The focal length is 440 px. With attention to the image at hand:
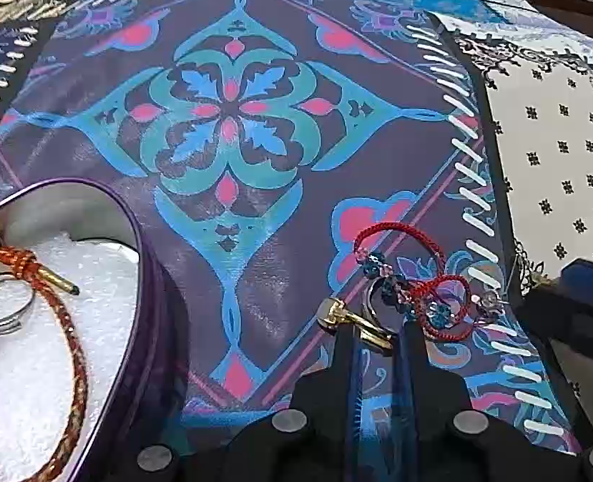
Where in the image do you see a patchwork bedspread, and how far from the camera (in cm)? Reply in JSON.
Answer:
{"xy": [252, 109], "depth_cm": 15.4}

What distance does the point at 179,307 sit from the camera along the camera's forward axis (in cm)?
12.8

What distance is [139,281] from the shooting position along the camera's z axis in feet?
0.311

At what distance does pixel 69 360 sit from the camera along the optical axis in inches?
3.54

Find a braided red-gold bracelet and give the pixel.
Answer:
(8, 374)

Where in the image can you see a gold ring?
(351,324)

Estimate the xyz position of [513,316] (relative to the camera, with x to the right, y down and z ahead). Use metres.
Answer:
(0.077, 0.028, 0.144)

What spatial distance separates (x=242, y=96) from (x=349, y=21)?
75 mm

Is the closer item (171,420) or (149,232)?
(171,420)

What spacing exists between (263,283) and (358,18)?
140 millimetres

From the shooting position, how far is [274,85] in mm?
158

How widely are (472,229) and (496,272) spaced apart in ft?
0.062

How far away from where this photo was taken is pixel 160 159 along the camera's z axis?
14.4 centimetres

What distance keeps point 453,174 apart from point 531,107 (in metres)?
0.065

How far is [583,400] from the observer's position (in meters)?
0.119

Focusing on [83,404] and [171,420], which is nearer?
[83,404]

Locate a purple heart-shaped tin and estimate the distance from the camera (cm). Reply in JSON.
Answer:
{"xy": [144, 281], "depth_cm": 9.6}

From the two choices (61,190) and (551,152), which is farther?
(551,152)

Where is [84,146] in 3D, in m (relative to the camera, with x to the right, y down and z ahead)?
(-0.078, -0.032, 0.143)

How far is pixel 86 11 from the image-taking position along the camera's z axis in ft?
0.598

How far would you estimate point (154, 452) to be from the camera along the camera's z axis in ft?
0.245
